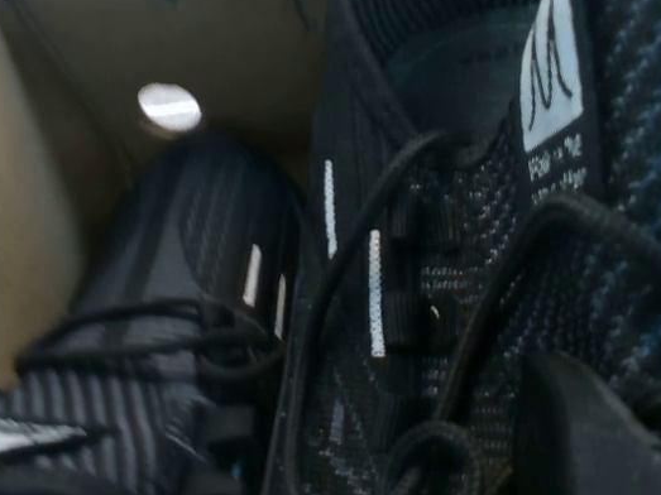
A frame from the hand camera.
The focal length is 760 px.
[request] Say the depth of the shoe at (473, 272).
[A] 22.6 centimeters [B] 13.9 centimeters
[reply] B
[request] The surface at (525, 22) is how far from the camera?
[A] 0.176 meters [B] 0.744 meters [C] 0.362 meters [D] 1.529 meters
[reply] A
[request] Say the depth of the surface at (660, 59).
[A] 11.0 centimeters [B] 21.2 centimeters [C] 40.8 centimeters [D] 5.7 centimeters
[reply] A
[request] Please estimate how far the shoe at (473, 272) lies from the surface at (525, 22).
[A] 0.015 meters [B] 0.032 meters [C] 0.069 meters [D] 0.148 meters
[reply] C
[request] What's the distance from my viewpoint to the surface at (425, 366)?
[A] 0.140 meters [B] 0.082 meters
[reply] A
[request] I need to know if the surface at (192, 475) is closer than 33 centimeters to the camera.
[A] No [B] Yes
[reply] B
